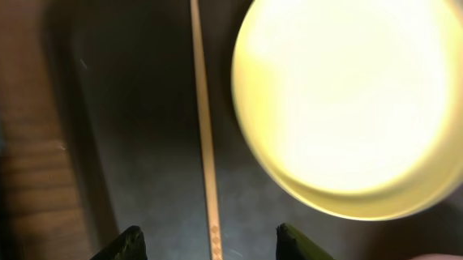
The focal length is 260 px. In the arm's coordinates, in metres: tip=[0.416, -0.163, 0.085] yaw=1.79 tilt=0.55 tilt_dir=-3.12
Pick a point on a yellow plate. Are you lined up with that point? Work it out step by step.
Yellow plate: pixel (346, 64)
Where the gripper would land: (189, 205)
Offset right in the image ≈ 0.114 m
Offset up in the image ≈ 0.105 m
Image right, in the arm's axes = (cos(yaw), sin(yaw)) = (cos(1.79), sin(1.79)) = (-0.217, 0.976)
Image up, in the arm's axes = (-sin(yaw), cos(yaw)) = (-0.976, -0.217)
Move = offset right × image right + offset up × image up = 0.114 × (-0.217, 0.976) + 0.105 × (-0.976, -0.217) = (-0.127, 0.088) m
New position = tip + move = (0.416, -0.163) + (-0.127, 0.088) = (0.289, -0.075) m
Length of the move = √((-0.127)² + 0.088²) = 0.155 m
Lined up (within 0.02 m)? 0.155 ≥ 0.02, so no
